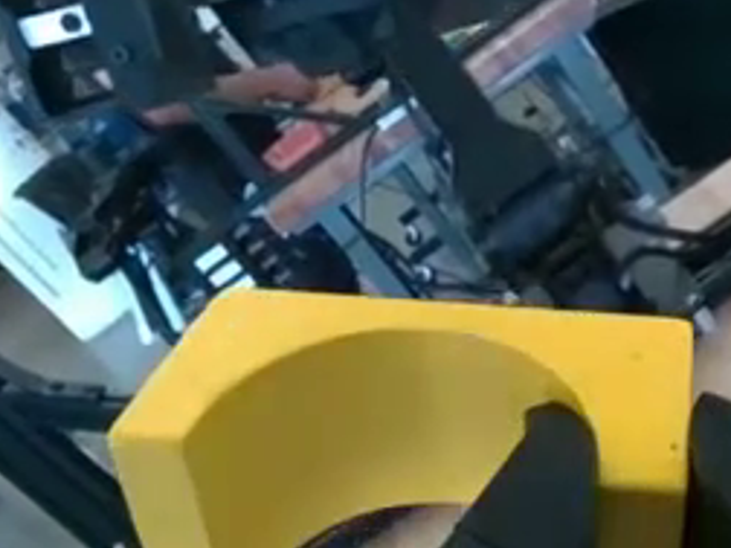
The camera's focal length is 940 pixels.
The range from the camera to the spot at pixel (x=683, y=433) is 3.6 inches.
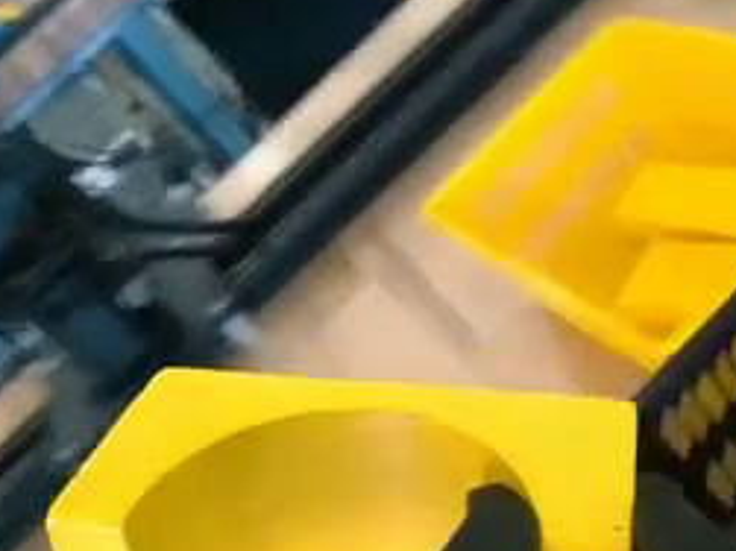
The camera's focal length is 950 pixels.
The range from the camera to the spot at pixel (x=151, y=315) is 20.7 inches.
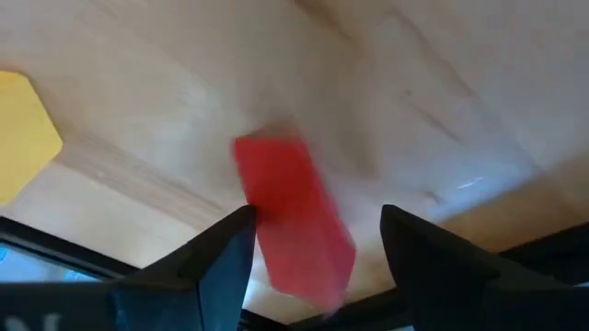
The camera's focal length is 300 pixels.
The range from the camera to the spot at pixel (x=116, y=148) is 4.2 inches.
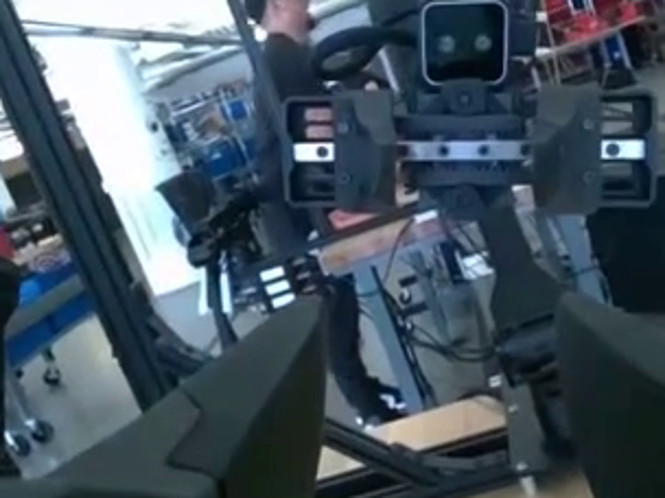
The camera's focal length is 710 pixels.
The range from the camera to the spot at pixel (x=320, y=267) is 80.0 inches.
